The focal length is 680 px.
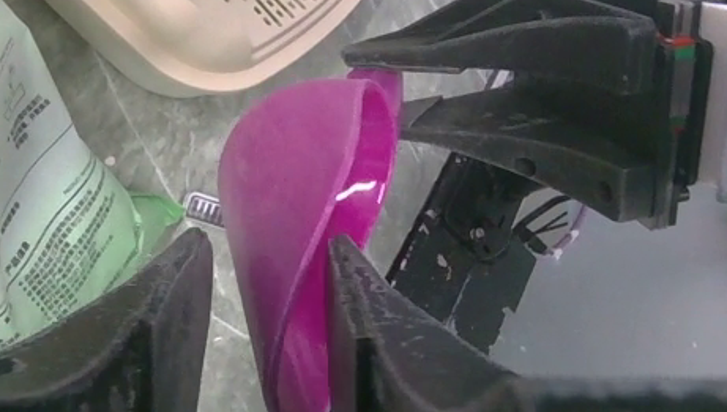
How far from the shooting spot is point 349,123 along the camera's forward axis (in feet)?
0.504

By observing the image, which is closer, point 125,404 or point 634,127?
point 125,404

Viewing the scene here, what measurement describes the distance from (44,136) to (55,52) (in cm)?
15.8

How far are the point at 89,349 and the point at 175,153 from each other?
41.5 centimetres

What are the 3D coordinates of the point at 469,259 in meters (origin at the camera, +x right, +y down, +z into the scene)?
(0.091, 0.046, 0.616)

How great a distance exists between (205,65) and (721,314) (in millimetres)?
697

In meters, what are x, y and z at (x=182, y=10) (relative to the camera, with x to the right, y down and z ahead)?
(-0.108, -0.116, 0.389)

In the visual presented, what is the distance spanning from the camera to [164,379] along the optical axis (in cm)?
9.9

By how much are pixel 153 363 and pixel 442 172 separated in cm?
55.2

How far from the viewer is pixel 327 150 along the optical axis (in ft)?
0.500

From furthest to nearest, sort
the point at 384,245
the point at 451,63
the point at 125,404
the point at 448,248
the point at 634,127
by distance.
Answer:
the point at 448,248
the point at 384,245
the point at 451,63
the point at 634,127
the point at 125,404

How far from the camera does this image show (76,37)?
1.484ft

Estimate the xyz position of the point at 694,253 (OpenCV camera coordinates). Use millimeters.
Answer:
(382, 53, 838)

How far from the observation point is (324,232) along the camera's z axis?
146 mm

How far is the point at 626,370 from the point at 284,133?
636 millimetres

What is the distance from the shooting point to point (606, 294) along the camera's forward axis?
2.360ft

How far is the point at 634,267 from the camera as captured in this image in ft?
2.494

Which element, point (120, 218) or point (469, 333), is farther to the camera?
point (469, 333)

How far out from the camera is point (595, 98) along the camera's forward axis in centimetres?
25.1

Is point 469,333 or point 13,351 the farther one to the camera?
point 469,333

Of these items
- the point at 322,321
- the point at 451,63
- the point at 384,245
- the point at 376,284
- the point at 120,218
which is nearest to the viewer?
the point at 376,284

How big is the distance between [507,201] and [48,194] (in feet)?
1.423

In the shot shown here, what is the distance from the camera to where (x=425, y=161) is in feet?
2.037
